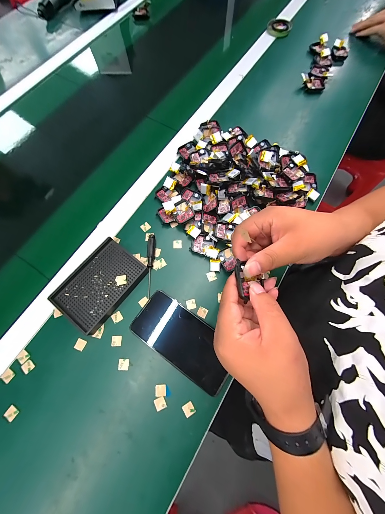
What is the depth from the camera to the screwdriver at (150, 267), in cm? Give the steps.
Edge pixels: (152, 233), (148, 299)
Actual size across the view: about 11.5 cm
Apparent size = sqrt((152 - 148)^2 + (299 - 233)^2) = 66 px
Focal length: about 190 px
Depth = focal length * actual size / apparent size = 190 * 11.5 / 66 = 33.1 cm
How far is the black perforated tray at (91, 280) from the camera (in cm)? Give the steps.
Edge pixels: (128, 252), (68, 318)
Actual size across the view: about 15.1 cm
Apparent size = sqrt((128 - 68)^2 + (318 - 252)^2) = 89 px
Depth = focal length * actual size / apparent size = 190 * 15.1 / 89 = 32.2 cm
